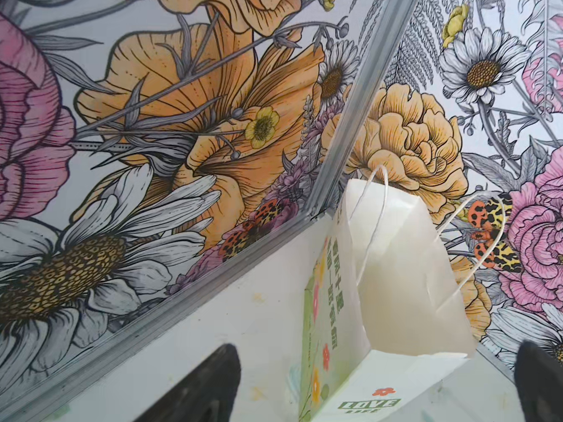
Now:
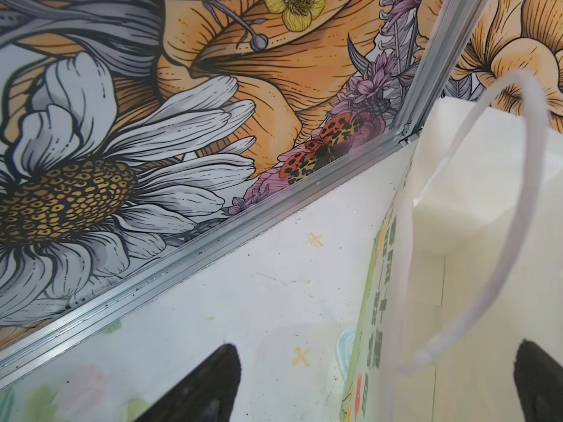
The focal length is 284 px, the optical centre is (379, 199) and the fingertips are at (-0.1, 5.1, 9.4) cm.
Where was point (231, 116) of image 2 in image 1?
[204, 202]
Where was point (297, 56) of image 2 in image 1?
[253, 162]
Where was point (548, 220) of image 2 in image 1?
[410, 236]
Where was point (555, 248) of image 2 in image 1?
[415, 248]
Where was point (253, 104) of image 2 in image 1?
[220, 193]
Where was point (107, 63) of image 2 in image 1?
[155, 169]
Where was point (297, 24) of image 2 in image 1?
[257, 144]
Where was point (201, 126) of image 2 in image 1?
[184, 210]
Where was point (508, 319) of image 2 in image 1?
[401, 297]
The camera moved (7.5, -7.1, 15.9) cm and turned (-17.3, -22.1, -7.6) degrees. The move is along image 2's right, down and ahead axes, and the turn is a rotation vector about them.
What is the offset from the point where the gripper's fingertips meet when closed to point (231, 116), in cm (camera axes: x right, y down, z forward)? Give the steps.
Match in image 1: (204, 202)
Lens distortion: small
With the camera's turn undone = (204, 202) rotated by (17.3, 22.1, 7.6) degrees = (333, 104)
Disparity in x = 333 − 231 = 102 px
Pixels from centre = 333 − 379 = -46 px
Depth = (focal length × move right − pixels from centre × move ahead) / disparity = (284 × 7.5 − (-46) × 15.9) / 102 = (2130 − (-731.4)) / 102 = 2861.4 / 102 = 28.1 cm
Right of the camera ≈ -14.7 cm
Down from the camera ≈ -7.7 cm
From the fingertips = (right, down, depth) − fingertips = (-14.7, -7.7, 28.1) − (-0.1, 5.1, 9.4) = (-14.6, -12.8, 18.7) cm
Is that point where the fingertips would close? no
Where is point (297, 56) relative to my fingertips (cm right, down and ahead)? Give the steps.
Match in image 1: (253, 162)
Lens distortion: small
With the camera's turn undone = (253, 162) rotated by (17.3, 22.1, 7.6) degrees = (376, 65)
Disparity in x = 376 − 297 = 79 px
Pixels from centre = 376 − 379 = -3 px
Depth = (focal length × move right − pixels from centre × move ahead) / disparity = (284 × 7.5 − (-3) × 15.9) / 79 = (2130 − (-47.7)) / 79 = 2177.7 / 79 = 27.6 cm
Right of the camera ≈ -8.0 cm
Down from the camera ≈ -13.0 cm
From the fingertips = (right, down, depth) − fingertips = (-8.0, -13.0, 27.6) − (-0.1, 5.1, 9.4) = (-7.9, -18.1, 18.2) cm
Is that point where the fingertips would close? no
